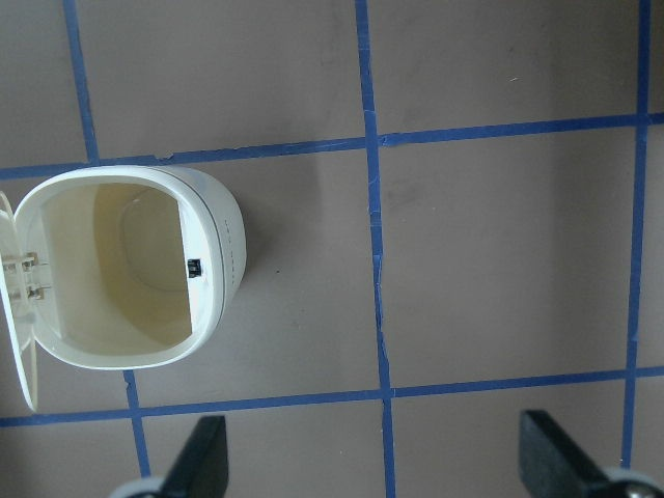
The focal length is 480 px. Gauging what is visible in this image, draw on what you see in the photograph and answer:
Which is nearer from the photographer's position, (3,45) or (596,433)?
(3,45)

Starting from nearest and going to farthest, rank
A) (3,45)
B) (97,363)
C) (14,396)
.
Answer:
(97,363) < (3,45) < (14,396)

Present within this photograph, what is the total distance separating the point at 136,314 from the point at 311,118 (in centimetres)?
22.4

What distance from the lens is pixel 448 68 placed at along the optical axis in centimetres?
40.9

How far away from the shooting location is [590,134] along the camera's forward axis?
0.42 meters

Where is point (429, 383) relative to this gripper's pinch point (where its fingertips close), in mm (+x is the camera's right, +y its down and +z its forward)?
(77, 74, 306)

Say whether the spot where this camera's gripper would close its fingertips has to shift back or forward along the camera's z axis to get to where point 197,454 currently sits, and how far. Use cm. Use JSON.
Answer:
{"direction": "back", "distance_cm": 3.9}

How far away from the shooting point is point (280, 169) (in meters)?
0.42

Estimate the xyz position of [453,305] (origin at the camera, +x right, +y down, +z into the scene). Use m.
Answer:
(0.109, 0.056, 0.451)

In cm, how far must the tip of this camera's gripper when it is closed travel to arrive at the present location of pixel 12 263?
25.5

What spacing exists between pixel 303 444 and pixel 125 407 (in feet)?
0.58

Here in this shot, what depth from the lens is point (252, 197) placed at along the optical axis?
42.8 centimetres

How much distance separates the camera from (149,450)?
1.563ft

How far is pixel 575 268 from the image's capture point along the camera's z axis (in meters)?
0.44

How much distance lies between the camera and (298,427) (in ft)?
1.55

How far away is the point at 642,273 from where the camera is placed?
446 millimetres

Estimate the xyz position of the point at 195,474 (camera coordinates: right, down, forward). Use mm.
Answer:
(-34, 54, 113)

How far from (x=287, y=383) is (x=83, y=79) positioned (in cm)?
32.7

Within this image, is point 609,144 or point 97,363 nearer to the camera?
point 97,363

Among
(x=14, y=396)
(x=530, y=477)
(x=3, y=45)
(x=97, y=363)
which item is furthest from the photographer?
(x=14, y=396)

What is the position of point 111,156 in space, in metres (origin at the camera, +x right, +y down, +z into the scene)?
(-0.198, -0.079, 0.419)

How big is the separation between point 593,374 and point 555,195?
182 mm

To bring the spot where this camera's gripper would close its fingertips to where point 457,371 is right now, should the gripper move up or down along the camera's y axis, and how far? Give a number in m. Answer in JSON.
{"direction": "down", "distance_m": 0.062}

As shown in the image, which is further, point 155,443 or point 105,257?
point 155,443

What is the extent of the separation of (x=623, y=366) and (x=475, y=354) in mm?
145

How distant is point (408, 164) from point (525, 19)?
15.4 centimetres

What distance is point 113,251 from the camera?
42.0 centimetres
